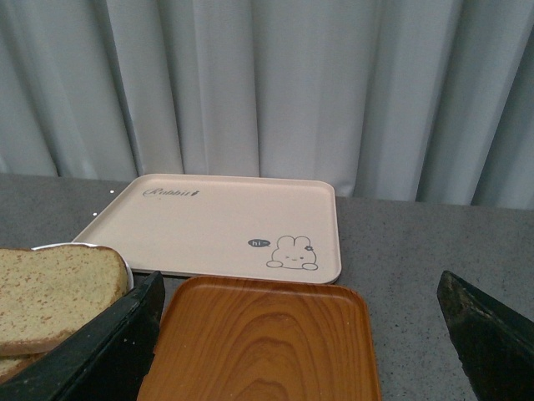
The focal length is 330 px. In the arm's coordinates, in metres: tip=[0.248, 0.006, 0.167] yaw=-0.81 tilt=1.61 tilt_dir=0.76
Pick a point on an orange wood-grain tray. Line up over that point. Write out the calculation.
Orange wood-grain tray: pixel (239, 338)
Going straight down, the gripper lands: below the picture
Offset right in the picture ≈ -0.044 m
Offset up in the picture ≈ 0.166 m
Picture right, in the arm's axes = (cos(yaw), sin(yaw)) = (cos(-0.81), sin(-0.81)) = (0.689, -0.724)
Picture up, in the arm's axes = (-sin(yaw), cos(yaw)) = (0.724, 0.689)
Move = offset right · picture right + offset up · picture up = -0.044 · (0.689, -0.724) + 0.166 · (0.724, 0.689) = (0.090, 0.146) m
New position = tip + move = (0.248, 0.006) + (0.090, 0.146) = (0.338, 0.152) m
Length of the move = √(0.090² + 0.146²) = 0.172 m
Lined up to begin with (within 0.02 m)? 0.172 ≥ 0.02, so no
